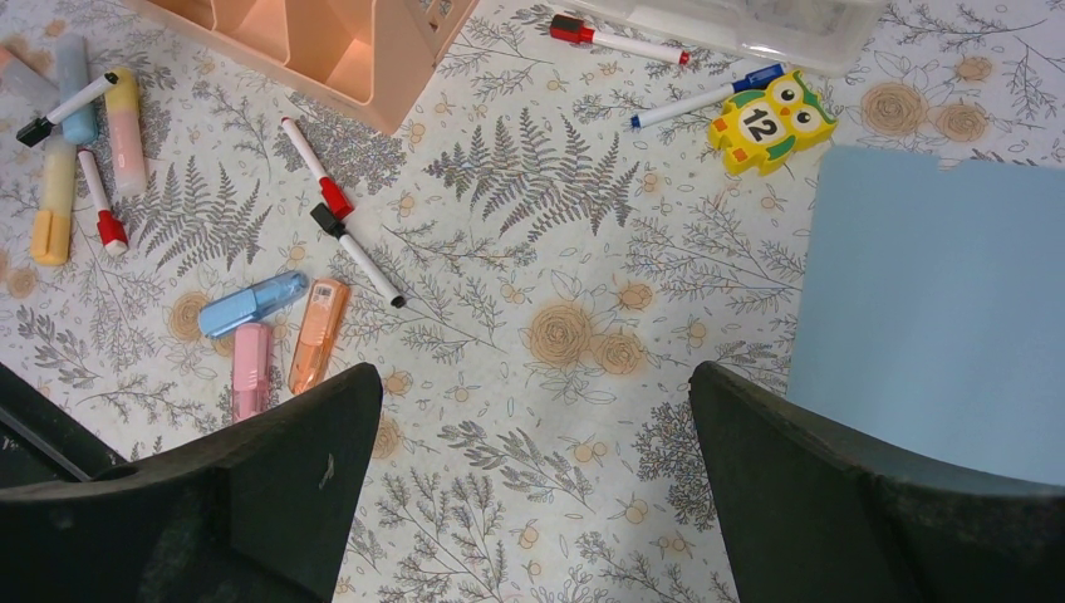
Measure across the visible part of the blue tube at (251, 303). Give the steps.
True size ≈ 8.8 cm
Opposite edges: (200, 326), (308, 279)
Size in the image = √((308 - 200)² + (326 - 279)²) = 118 px
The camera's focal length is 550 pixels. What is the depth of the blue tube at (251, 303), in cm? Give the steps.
Distance = focal length × true size / size in the image = 550 × 8.8 / 118 = 41.0 cm
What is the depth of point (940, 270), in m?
0.33
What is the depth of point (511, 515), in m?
0.34
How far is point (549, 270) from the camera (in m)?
0.37
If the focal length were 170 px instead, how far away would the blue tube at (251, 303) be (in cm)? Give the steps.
Distance = focal length × true size / size in the image = 170 × 8.8 / 118 = 12.7 cm
